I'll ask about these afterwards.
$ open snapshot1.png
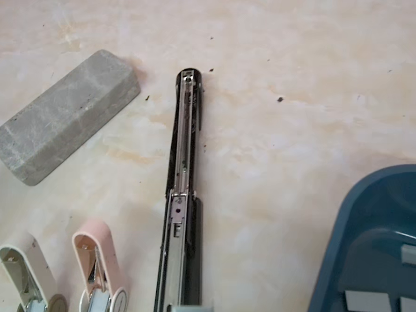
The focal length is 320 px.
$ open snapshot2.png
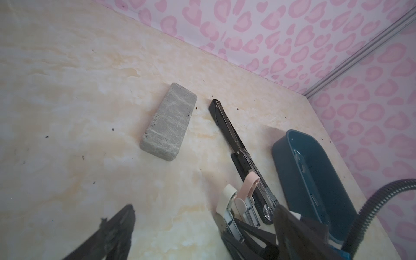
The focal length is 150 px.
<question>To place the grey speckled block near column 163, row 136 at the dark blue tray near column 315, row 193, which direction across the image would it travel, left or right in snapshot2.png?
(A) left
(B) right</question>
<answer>(B)</answer>
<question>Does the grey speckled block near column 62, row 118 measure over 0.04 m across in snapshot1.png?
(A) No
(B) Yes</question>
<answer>(B)</answer>
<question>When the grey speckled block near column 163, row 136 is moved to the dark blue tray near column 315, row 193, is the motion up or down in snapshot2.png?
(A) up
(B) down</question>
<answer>(B)</answer>
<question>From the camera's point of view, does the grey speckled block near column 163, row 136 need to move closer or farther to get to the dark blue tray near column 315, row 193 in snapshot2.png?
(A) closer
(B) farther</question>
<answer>(B)</answer>
